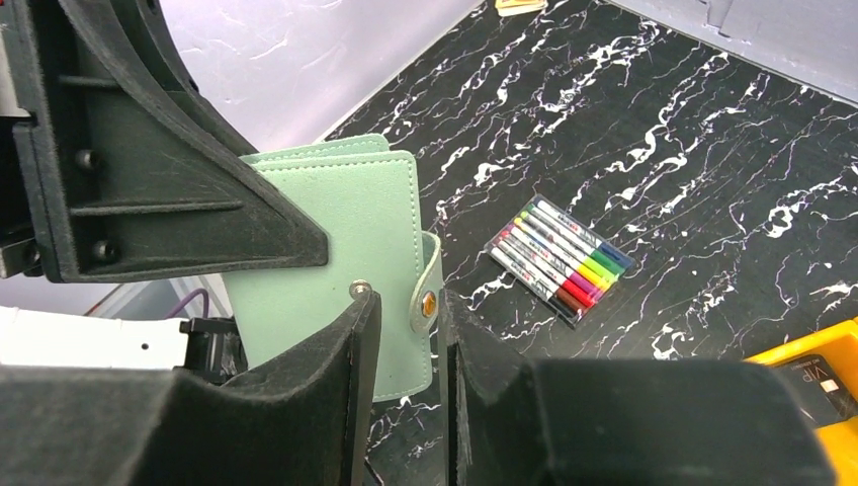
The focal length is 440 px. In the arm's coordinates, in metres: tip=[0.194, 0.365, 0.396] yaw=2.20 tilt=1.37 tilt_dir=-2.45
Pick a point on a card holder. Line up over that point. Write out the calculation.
Card holder: pixel (352, 187)
Spot straight below the gripper: (520, 419)
Error right in the image ≈ -0.018 m
Error up in the image ≈ 0.042 m
Image right, in the arm's axes = (cos(yaw), sin(yaw)) = (cos(2.20), sin(2.20)) = (-0.589, 0.808)
Image up, in the arm's axes = (-sin(yaw), cos(yaw)) = (-0.808, -0.589)
Move = error right × image right + error up × image up = -0.018 × (-0.589, 0.808) + 0.042 × (-0.808, -0.589) = (-0.023, -0.039) m
Goal = tip + move = (0.194, 0.365) + (-0.023, -0.039) = (0.171, 0.326) m
Length of the move = √((-0.023)² + (-0.039)²) = 0.045 m
Lined up before moving (within 0.02 m)? 0.045 ≥ 0.02, so no
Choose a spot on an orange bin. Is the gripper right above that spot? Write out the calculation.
Orange bin: pixel (832, 343)
Spot straight below the gripper: (520, 419)
Error right in the image ≈ 0.275 m
Error up in the image ≈ 0.041 m
Image right, in the arm's axes = (cos(yaw), sin(yaw)) = (cos(2.20), sin(2.20)) = (-0.589, 0.808)
Image up, in the arm's axes = (-sin(yaw), cos(yaw)) = (-0.808, -0.589)
Move = error right × image right + error up × image up = 0.275 × (-0.589, 0.808) + 0.041 × (-0.808, -0.589) = (-0.195, 0.198) m
Goal = tip + move = (0.194, 0.365) + (-0.195, 0.198) = (-0.001, 0.563) m
Length of the move = √((-0.195)² + 0.198²) = 0.278 m
Lined up (within 0.02 m)? 0.278 ≥ 0.02, so no
